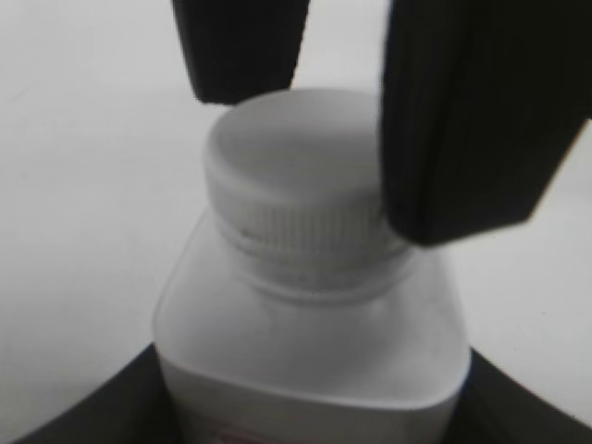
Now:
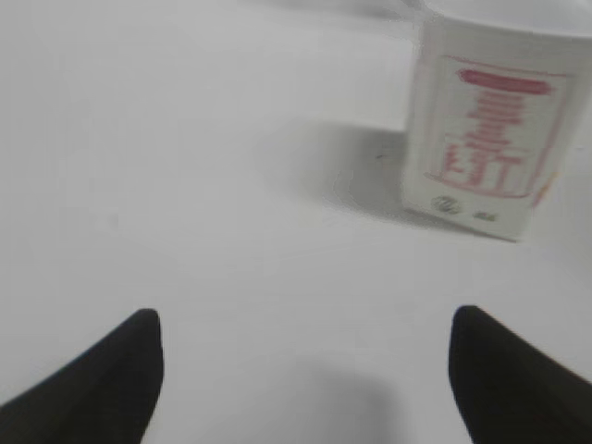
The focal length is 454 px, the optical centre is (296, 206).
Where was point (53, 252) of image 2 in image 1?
out of view
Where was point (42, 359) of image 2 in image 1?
out of view
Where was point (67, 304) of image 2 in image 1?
out of view
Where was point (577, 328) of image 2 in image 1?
out of view
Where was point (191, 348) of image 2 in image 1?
out of view
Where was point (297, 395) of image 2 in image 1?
out of view
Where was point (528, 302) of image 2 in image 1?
out of view
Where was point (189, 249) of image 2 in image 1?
out of view
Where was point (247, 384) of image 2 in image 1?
out of view
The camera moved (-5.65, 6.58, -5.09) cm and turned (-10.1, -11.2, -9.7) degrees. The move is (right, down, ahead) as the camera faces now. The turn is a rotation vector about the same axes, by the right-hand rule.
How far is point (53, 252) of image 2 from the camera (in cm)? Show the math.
Match in image 1: out of view, so can't triangulate
Depth ≈ 17.6 cm
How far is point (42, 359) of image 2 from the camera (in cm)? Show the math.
Match in image 1: out of view, so can't triangulate
Depth ≈ 14.9 cm
